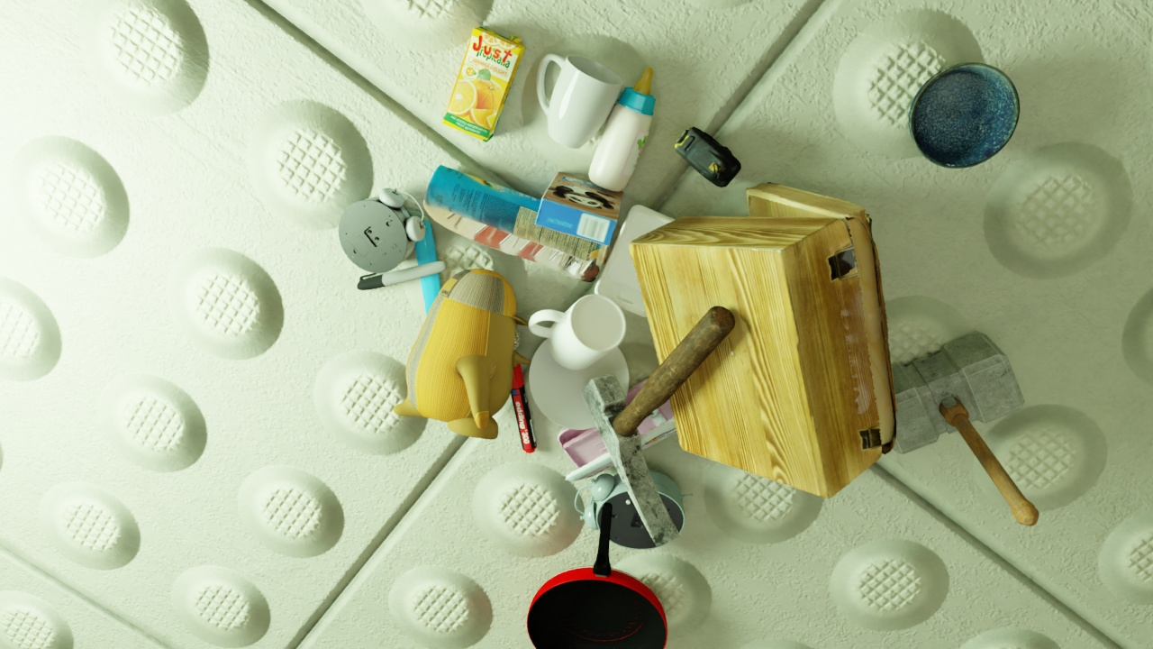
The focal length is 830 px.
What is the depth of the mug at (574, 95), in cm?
96.6
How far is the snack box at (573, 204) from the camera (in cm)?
96.3
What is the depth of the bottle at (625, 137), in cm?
97.4
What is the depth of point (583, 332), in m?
1.000
